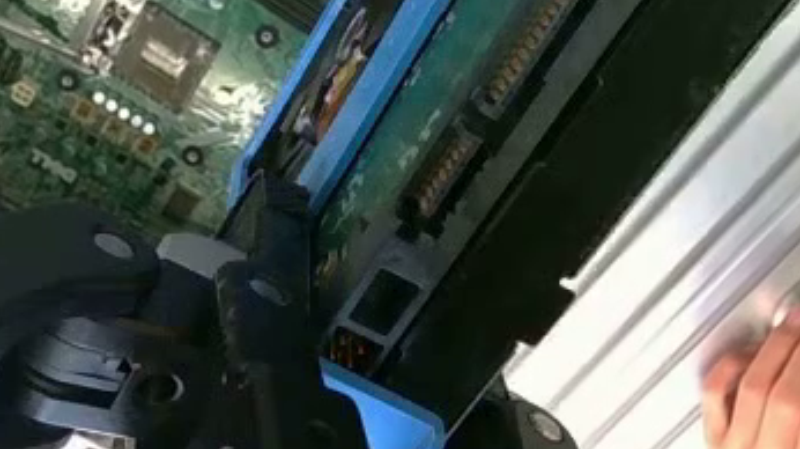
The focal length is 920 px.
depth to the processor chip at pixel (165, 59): 46.4 centimetres.
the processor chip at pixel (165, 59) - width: 4.1 centimetres.
